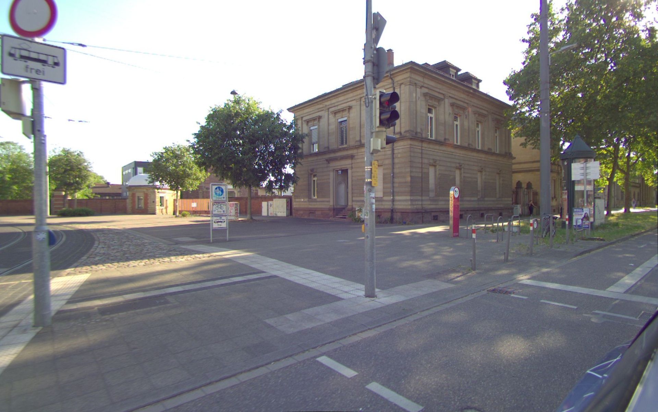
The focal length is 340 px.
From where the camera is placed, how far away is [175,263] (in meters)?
7.96

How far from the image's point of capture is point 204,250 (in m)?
10.2

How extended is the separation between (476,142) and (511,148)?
21.6ft

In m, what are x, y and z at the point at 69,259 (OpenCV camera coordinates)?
(-6.85, 1.48, 9.13)

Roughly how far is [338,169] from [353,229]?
10513 mm

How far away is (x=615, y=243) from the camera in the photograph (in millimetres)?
12937

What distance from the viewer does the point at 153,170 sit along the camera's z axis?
3190 cm

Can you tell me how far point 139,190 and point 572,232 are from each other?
43840 millimetres

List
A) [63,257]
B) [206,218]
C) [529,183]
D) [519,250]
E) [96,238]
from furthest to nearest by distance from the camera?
[529,183]
[206,218]
[96,238]
[519,250]
[63,257]

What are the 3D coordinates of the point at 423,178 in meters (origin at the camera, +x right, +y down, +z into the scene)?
(6.48, -1.50, 22.22)

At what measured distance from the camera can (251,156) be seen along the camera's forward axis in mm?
22652

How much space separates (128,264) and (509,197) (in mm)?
31347

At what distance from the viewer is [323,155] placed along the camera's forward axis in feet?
91.8

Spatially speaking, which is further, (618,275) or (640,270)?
(640,270)

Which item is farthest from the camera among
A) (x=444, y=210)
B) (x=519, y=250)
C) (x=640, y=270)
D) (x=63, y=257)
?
(x=444, y=210)

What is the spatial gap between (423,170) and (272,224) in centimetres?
1034

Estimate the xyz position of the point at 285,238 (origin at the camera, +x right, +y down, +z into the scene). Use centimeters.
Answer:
(-155, 140, 1349)

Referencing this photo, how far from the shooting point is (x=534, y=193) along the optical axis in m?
34.9

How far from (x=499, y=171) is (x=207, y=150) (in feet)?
80.3

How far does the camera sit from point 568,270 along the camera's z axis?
7697 mm

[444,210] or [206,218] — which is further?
[206,218]

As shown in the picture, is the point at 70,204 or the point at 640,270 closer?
the point at 640,270

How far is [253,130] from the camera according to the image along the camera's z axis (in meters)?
22.7
